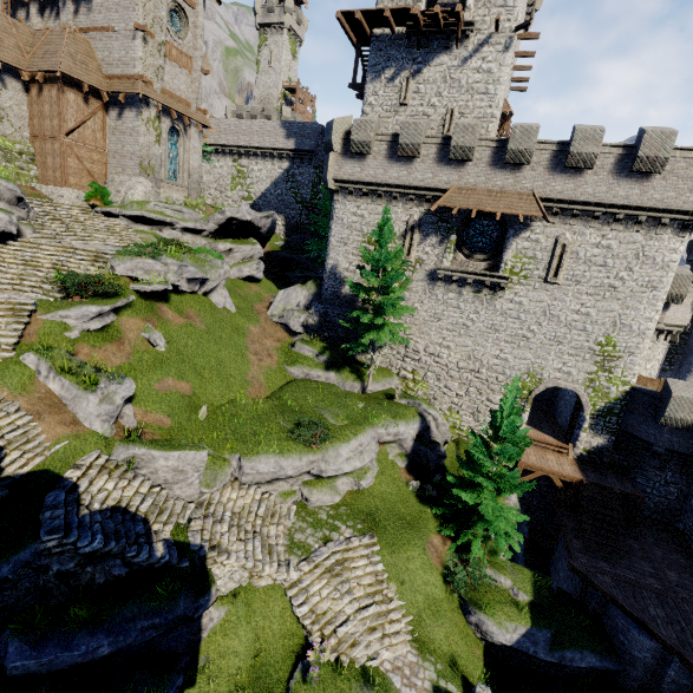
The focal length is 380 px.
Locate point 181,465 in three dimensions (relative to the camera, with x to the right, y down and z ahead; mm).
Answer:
(-6084, 4389, 13846)

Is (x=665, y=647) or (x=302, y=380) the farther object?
(x=302, y=380)

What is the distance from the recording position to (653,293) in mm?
20196

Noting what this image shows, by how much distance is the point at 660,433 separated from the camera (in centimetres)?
2030

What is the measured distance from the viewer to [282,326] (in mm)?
26945

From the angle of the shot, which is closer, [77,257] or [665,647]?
[665,647]

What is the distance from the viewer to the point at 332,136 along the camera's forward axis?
76.6ft

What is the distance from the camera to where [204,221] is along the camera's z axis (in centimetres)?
2904

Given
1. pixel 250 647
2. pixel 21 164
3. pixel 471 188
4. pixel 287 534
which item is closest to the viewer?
pixel 250 647

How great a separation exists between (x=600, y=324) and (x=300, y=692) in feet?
71.7

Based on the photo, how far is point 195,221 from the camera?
28.3m

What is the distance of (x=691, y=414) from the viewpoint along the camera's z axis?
62.9ft

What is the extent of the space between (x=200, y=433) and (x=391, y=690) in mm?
11401

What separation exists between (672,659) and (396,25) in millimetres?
36995

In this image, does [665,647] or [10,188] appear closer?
[665,647]

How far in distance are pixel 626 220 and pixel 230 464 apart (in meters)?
23.0

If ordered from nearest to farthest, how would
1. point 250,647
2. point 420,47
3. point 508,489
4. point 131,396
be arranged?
point 250,647, point 131,396, point 508,489, point 420,47

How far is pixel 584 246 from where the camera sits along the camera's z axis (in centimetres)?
2081

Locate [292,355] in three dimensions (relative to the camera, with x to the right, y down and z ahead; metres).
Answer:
(-3.53, 0.62, 24.43)

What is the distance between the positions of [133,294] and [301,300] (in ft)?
37.5

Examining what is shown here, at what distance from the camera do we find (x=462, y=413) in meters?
24.2

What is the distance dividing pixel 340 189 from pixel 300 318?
350 inches

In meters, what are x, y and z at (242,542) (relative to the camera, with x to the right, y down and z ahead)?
(-3.73, 7.04, 13.53)
